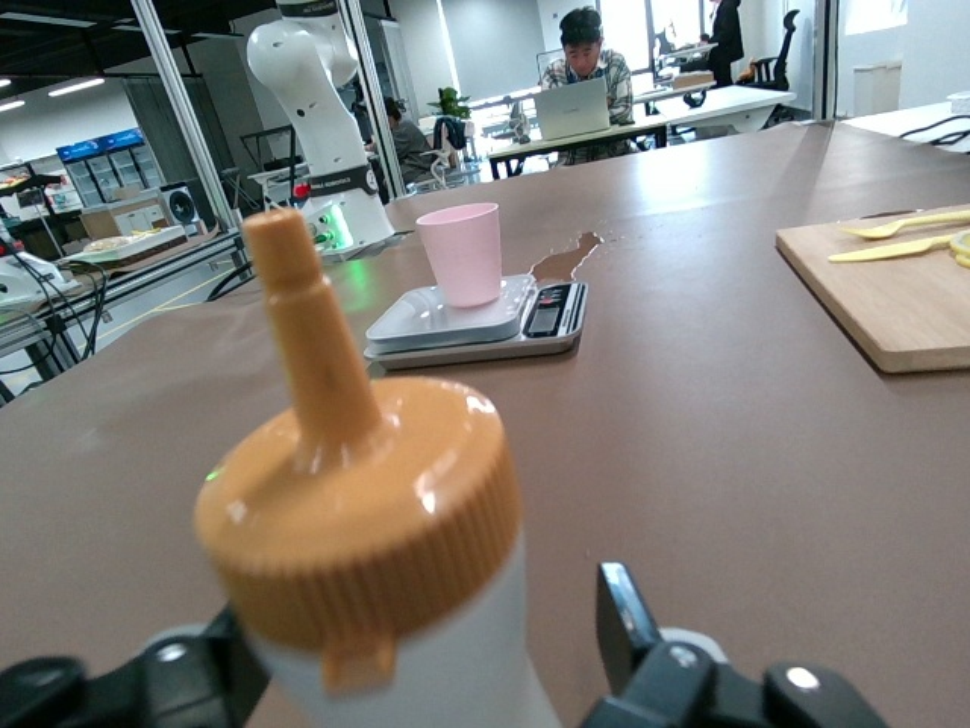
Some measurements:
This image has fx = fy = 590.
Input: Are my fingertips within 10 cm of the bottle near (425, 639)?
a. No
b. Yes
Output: b
